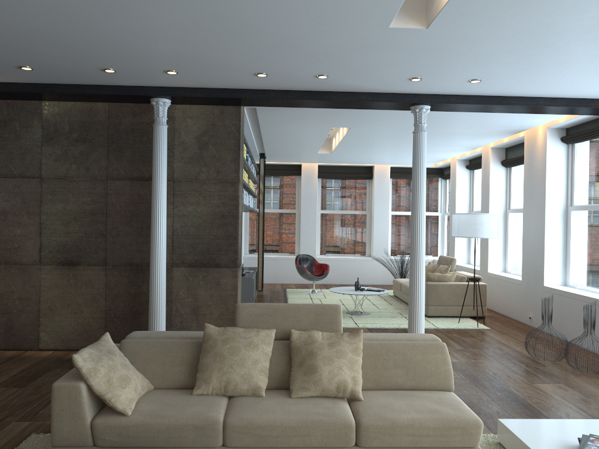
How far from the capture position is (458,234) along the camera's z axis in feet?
25.6

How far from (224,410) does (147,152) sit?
12.2 ft

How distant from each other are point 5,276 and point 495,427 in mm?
5391

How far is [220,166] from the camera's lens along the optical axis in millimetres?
6092

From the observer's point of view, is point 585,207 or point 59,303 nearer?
point 59,303

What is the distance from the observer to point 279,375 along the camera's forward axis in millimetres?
3600

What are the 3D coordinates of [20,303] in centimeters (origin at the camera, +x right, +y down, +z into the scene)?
(-323, 91, 601)

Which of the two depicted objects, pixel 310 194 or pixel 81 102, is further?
pixel 310 194

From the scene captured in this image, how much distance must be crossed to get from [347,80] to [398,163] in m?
7.52

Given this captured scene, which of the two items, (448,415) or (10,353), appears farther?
(10,353)

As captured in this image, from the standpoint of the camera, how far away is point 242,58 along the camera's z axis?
4602 mm

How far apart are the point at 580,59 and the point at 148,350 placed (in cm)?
427

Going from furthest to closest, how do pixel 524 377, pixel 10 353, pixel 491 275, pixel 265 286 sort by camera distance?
pixel 265 286 → pixel 491 275 → pixel 10 353 → pixel 524 377

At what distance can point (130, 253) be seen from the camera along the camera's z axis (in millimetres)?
6058

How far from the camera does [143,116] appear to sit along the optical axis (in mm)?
6052

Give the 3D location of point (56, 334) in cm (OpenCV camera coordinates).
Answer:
(-282, 128, 603)

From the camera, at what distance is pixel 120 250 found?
6052 millimetres

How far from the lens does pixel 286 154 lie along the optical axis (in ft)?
36.6

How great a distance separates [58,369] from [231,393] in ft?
9.14

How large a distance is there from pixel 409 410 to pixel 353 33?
2723mm

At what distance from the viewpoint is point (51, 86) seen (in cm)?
559

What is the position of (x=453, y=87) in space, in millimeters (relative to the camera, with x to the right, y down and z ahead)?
(1622, -1443, 5481)

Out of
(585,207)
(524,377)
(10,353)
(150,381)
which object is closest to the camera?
(150,381)
